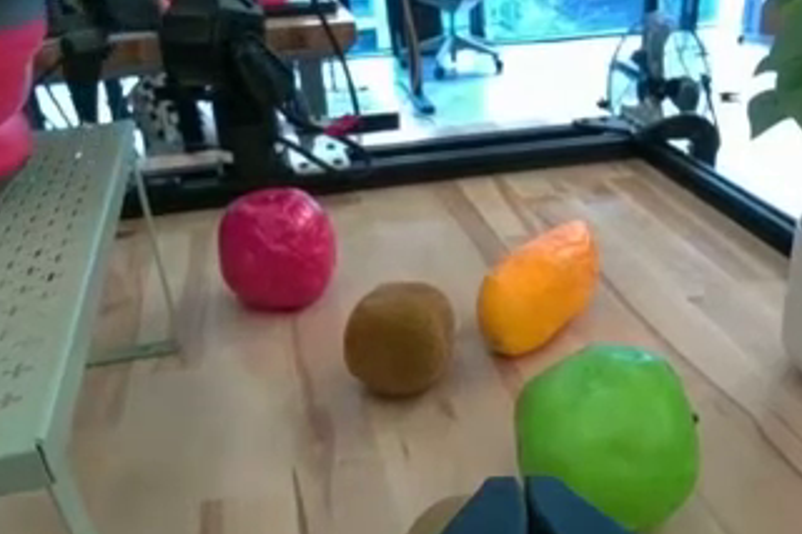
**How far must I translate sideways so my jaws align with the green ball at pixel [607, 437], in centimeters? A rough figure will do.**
From here, 5 cm to the right.

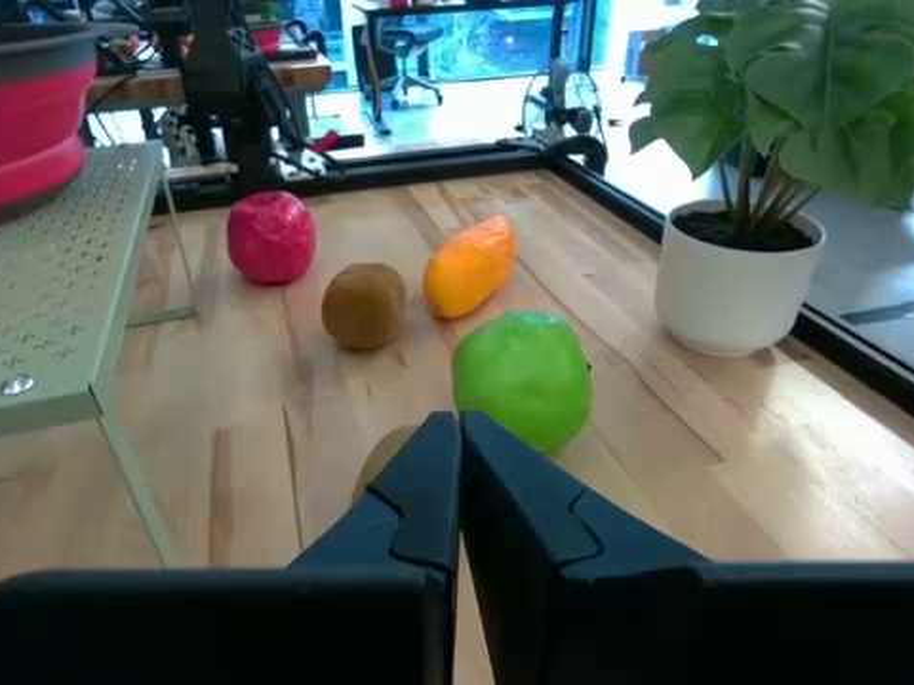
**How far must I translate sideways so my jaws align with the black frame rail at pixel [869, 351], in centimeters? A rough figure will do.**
From here, 28 cm to the right.

